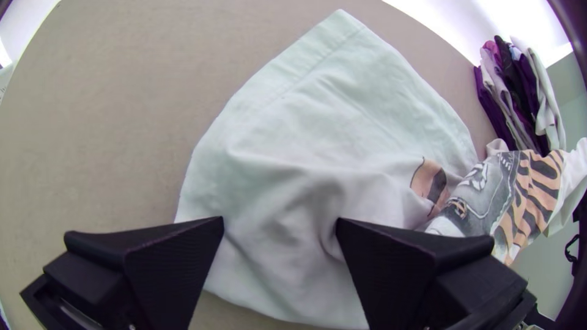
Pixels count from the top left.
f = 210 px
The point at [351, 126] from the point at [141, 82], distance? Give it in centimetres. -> Looks like 16.4 centimetres.
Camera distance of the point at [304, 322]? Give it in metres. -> 0.104 metres, roughly.
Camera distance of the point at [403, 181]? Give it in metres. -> 0.152 metres from the camera.
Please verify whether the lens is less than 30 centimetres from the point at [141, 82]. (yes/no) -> Yes
